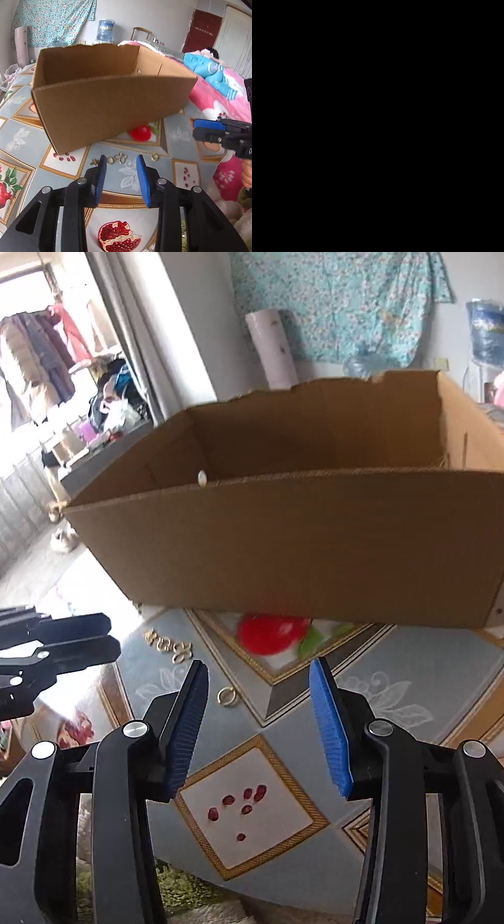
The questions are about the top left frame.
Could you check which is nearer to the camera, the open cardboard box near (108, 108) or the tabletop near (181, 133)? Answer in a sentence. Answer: Looking at the open cardboard box near (108, 108) and the tabletop near (181, 133), what sits nearer the lens is the open cardboard box.
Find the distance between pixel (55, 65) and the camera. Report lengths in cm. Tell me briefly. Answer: Pixel (55, 65) has a depth from the camera of 22.0 cm.
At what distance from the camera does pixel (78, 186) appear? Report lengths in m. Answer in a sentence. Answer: Relative to the camera, pixel (78, 186) sits at a depth of 0.067 m.
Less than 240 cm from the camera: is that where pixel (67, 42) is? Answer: Yes
